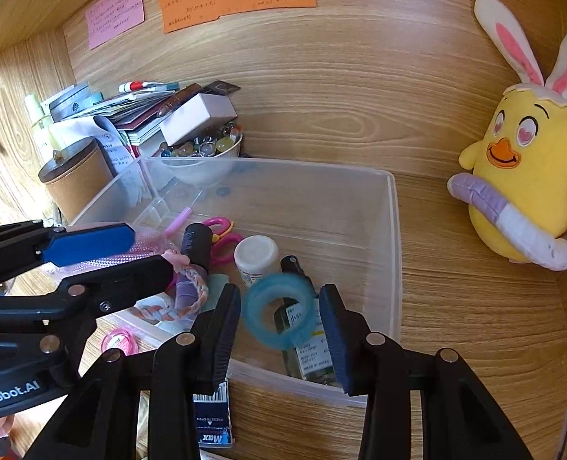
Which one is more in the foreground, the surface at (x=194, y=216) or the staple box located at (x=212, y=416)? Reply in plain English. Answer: Checking the surface at (x=194, y=216) against the staple box located at (x=212, y=416), the one with less depth is the staple box located at (x=212, y=416).
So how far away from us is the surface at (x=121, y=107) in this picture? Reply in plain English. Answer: Measured from the camera, the surface at (x=121, y=107) is 21.5 centimetres away.
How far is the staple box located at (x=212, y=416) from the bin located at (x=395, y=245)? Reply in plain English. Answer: Taking depth into account, the staple box located at (x=212, y=416) and the bin located at (x=395, y=245) are 15.3 centimetres apart.
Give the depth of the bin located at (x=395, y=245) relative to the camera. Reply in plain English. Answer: The distance from the camera to the bin located at (x=395, y=245) comes out to 12.9 centimetres.
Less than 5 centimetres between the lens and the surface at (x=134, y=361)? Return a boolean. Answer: false
